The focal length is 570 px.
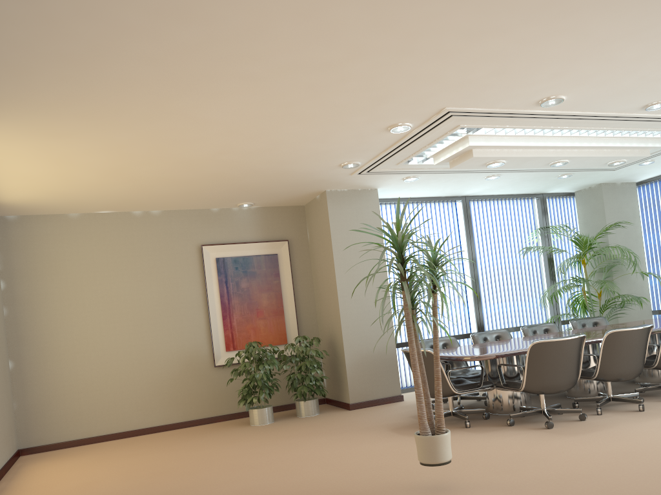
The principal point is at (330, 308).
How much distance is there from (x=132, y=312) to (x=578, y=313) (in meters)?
7.04

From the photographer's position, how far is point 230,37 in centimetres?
344

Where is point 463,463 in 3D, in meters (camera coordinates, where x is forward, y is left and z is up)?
(4.56, -1.06, -1.25)

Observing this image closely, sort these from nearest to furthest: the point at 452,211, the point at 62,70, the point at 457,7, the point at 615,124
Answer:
the point at 457,7 < the point at 62,70 < the point at 615,124 < the point at 452,211

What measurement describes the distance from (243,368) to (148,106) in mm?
3778

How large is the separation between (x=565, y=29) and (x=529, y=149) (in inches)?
108

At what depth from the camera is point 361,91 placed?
4.51 metres

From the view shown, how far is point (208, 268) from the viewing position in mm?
8070

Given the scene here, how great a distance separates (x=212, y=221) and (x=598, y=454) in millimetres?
5835

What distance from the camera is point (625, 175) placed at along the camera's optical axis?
9.22 m

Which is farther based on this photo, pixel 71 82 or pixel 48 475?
pixel 48 475

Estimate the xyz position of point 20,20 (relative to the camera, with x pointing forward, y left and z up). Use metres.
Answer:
(3.02, 1.64, 1.53)

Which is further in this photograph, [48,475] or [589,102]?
[48,475]

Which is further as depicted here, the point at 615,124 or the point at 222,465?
the point at 615,124

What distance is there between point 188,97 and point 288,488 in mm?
3075

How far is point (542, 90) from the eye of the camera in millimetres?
4948

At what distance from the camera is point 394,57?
3967 millimetres

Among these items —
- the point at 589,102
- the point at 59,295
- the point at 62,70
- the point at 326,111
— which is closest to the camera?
the point at 62,70

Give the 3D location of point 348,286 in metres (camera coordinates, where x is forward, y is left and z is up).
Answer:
(7.86, -0.25, 0.30)

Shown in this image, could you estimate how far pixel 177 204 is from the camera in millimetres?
7683

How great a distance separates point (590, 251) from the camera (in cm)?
917

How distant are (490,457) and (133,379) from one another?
16.3 feet

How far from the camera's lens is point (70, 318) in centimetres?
743
